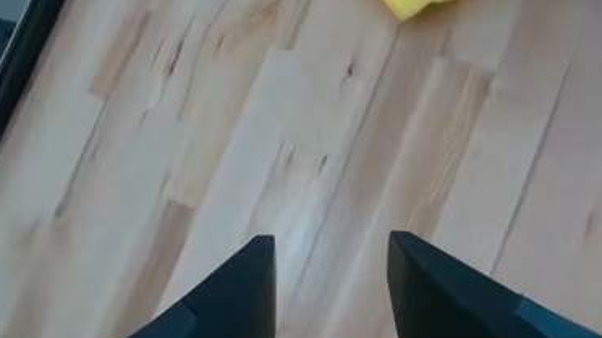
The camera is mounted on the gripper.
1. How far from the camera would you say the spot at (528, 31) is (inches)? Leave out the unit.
15.0
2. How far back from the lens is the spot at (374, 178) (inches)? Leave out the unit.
15.3
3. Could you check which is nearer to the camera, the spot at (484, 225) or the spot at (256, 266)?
spot at (256, 266)
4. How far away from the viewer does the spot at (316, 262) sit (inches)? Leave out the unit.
15.3
